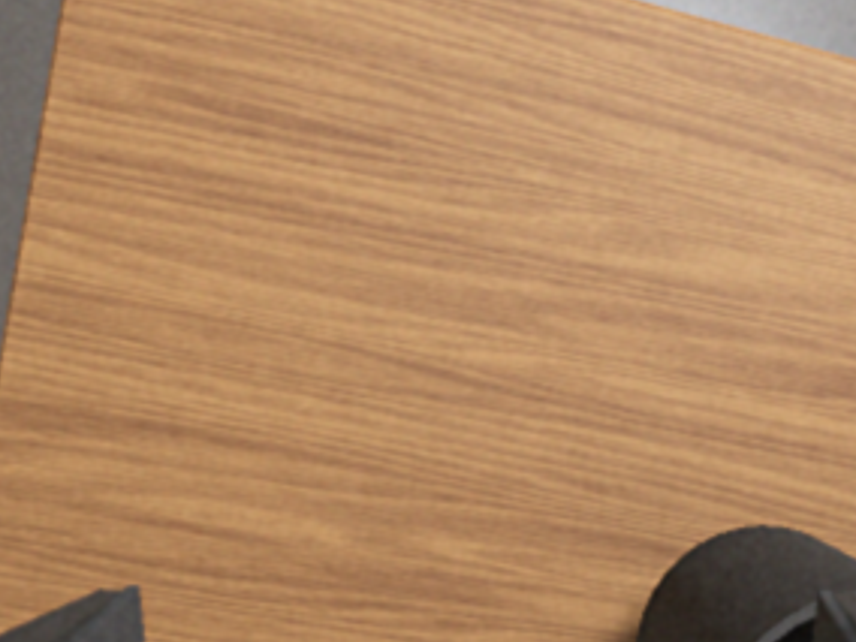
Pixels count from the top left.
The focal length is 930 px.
The horizontal offset in the image from the tool tip to the spot at (426, 52) is 3 cm to the left.
As shown by the wrist cam, the gripper reaches the spot at (426, 52) in aim by moving up.
Along the gripper's pointing direction, the spot at (426, 52) lies ahead of the fingertips by 18 cm.
